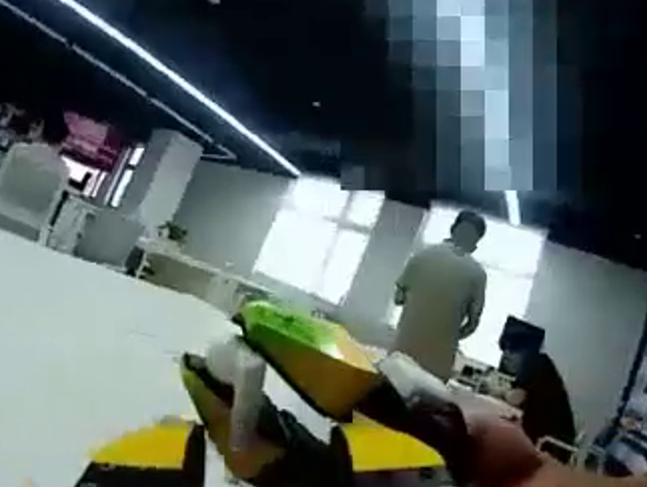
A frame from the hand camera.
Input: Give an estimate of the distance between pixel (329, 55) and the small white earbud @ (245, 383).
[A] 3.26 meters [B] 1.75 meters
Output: A
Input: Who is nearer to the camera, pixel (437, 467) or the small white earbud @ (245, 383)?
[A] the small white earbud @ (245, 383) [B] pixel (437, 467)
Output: B
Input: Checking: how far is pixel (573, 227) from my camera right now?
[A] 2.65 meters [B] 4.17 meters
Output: B
